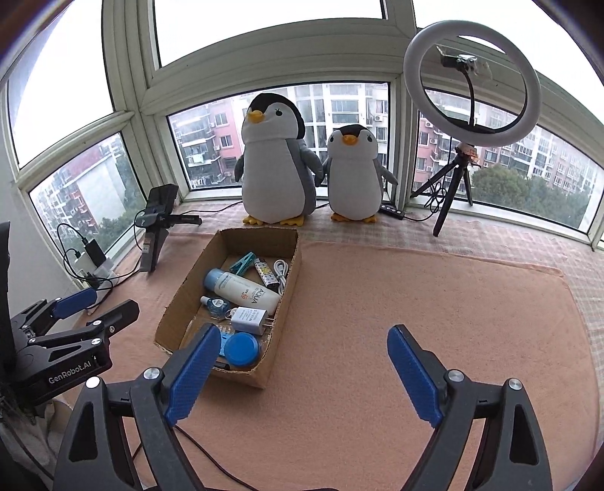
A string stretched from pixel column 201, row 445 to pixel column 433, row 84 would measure 74 cm.
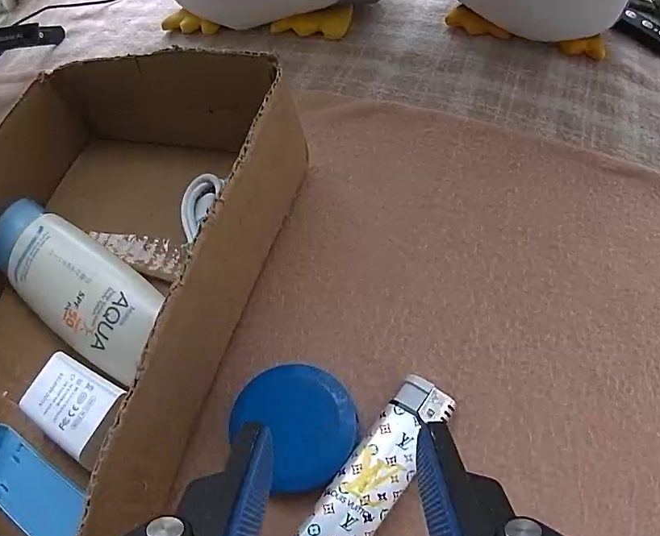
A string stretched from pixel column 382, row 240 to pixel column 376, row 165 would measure 4 cm.
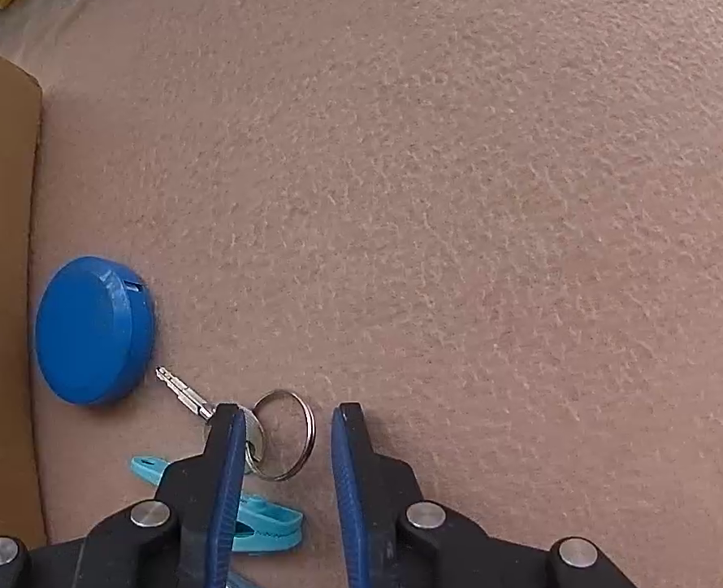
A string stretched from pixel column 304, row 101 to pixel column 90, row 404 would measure 12 cm.
